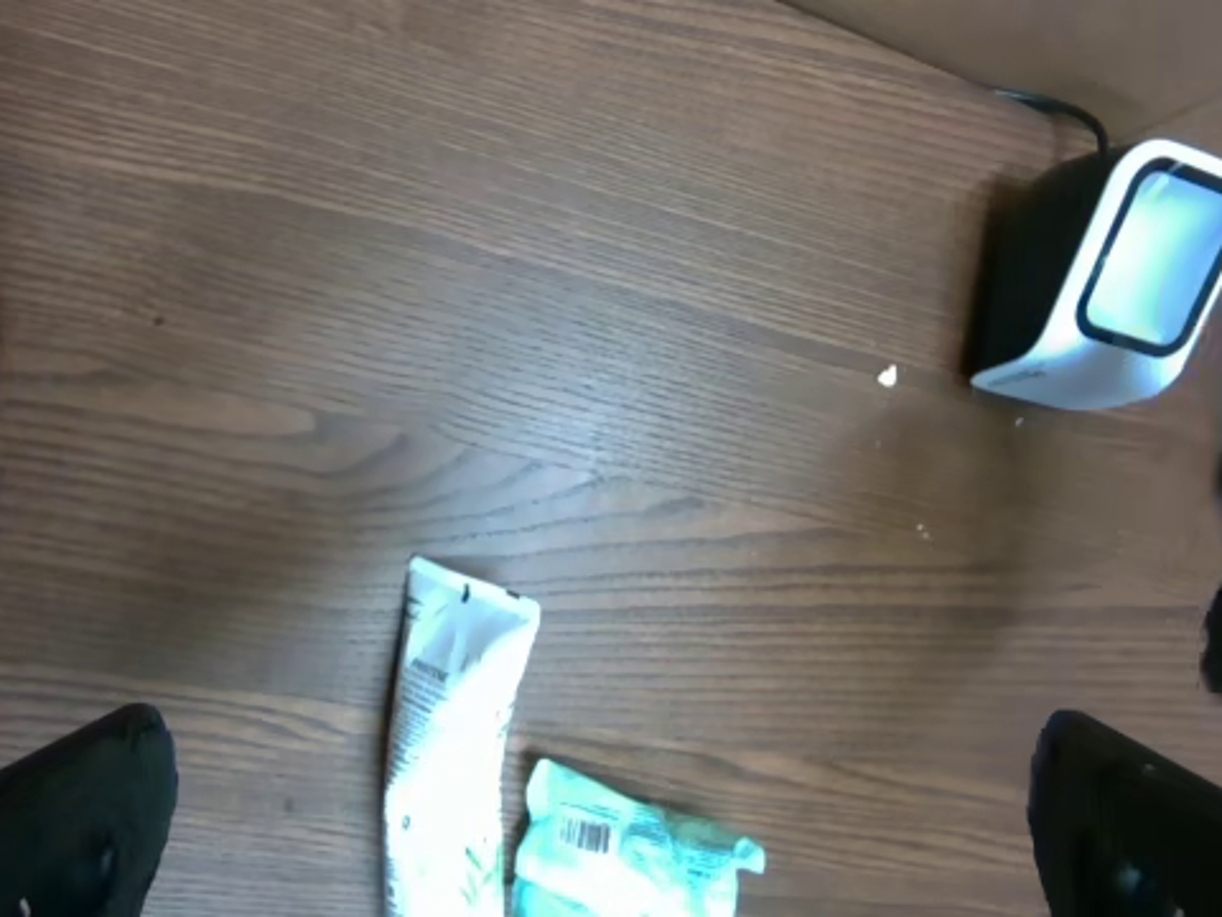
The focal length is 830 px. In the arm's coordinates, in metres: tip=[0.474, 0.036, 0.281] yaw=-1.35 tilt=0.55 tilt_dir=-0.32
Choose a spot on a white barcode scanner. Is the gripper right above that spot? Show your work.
White barcode scanner: at (1116, 240)
Going straight down, the gripper lands at: (395, 539)
Error right in the image: about 0.319 m
Error up in the image: about 0.141 m
Image right, in the arm's axes = (cos(yaw), sin(yaw)) = (cos(-1.35), sin(-1.35)) = (0.219, -0.976)
Image up, in the arm's axes = (-sin(yaw), cos(yaw)) = (0.976, 0.219)
Move = error right * image right + error up * image up = 0.319 * (0.219, -0.976) + 0.141 * (0.976, 0.219) = (0.207, -0.280) m
Goal = tip + move = (0.474, 0.036) + (0.207, -0.280) = (0.681, -0.244) m
Length of the move = sqrt(0.207^2 + (-0.280)^2) = 0.348 m
Lined up (within 0.02 m)? 0.348 >= 0.02, so no
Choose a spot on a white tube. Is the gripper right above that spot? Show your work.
White tube: at (472, 622)
Going straight down, the gripper lands at: (395, 539)
Error right in the image: about 0.027 m
Error up in the image: about -0.031 m
Image right, in the arm's axes = (cos(yaw), sin(yaw)) = (cos(-1.35), sin(-1.35)) = (0.219, -0.976)
Image up, in the arm's axes = (-sin(yaw), cos(yaw)) = (0.976, 0.219)
Move = error right * image right + error up * image up = 0.027 * (0.219, -0.976) + (-0.031) * (0.976, 0.219) = (-0.024, -0.033) m
Goal = tip + move = (0.474, 0.036) + (-0.024, -0.033) = (0.450, 0.003) m
Length of the move = sqrt((-0.024)^2 + (-0.033)^2) = 0.041 m
Lined up (within 0.02 m)? 0.041 >= 0.02, so no
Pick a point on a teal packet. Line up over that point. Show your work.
Teal packet: at (619, 857)
Going straight down, the gripper lands at: (395, 539)
Error right in the image: about 0.092 m
Error up in the image: about -0.137 m
Image right, in the arm's axes = (cos(yaw), sin(yaw)) = (cos(-1.35), sin(-1.35)) = (0.219, -0.976)
Image up, in the arm's axes = (-sin(yaw), cos(yaw)) = (0.976, 0.219)
Move = error right * image right + error up * image up = 0.092 * (0.219, -0.976) + (-0.137) * (0.976, 0.219) = (-0.114, -0.120) m
Goal = tip + move = (0.474, 0.036) + (-0.114, -0.120) = (0.360, -0.084) m
Length of the move = sqrt((-0.114)^2 + (-0.120)^2) = 0.166 m
Lined up to begin with (within 0.02 m)? 0.166 >= 0.02, so no
